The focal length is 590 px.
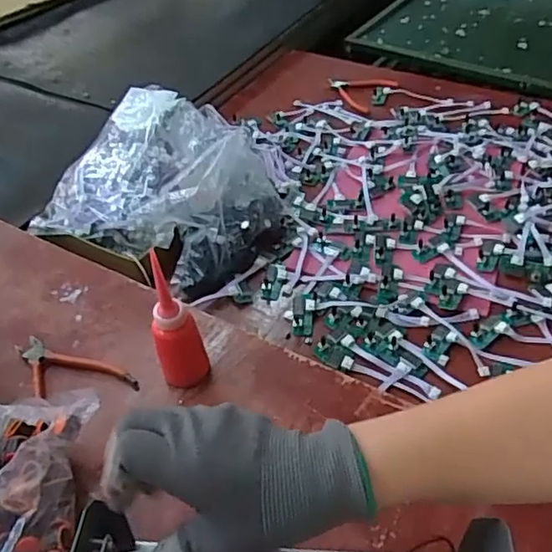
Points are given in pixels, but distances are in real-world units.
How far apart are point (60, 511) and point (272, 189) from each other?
57.3 centimetres

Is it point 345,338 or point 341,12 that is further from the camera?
point 341,12

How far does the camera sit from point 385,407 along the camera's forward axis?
1.882 feet

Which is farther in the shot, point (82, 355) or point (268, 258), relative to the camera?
point (268, 258)

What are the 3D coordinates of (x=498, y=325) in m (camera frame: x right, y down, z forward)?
(0.273, 0.061, 0.724)

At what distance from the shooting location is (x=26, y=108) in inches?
43.29

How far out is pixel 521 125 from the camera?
40.15 inches

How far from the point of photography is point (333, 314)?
2.495ft

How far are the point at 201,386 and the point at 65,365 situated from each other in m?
0.155

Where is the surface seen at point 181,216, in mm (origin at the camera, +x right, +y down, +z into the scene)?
(-127, -80, 792)

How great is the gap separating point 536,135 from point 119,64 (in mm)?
948

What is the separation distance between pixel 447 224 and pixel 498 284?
128 mm

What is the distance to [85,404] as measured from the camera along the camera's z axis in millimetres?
532

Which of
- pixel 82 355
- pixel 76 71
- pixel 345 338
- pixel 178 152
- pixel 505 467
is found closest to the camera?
pixel 505 467

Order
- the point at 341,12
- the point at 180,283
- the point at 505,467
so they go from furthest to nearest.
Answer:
the point at 341,12
the point at 180,283
the point at 505,467

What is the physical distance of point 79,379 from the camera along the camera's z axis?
24.74 inches

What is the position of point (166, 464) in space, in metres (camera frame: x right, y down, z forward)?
(-0.057, 0.097, 0.304)

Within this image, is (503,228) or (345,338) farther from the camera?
(503,228)

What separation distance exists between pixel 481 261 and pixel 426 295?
0.326ft

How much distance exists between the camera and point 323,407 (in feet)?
1.898

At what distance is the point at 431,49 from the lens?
1.280 metres

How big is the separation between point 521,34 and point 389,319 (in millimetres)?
902

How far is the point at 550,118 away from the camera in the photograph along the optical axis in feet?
3.381
